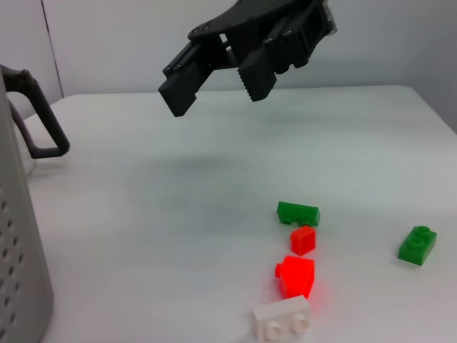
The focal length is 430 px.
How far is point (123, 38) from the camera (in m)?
0.764
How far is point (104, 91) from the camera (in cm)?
80.8
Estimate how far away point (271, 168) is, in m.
0.448
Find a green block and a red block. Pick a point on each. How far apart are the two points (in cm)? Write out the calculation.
Green block: pixel (415, 250), depth ≈ 29.2 cm
Red block: pixel (295, 271), depth ≈ 27.3 cm
Difference across the image ≈ 8.3 cm
Depth difference = 29.2 - 27.3 = 1.9 cm
Distance = √(difference across the image² + depth difference²) = √(8.3² + 1.9²) = 8.5 cm
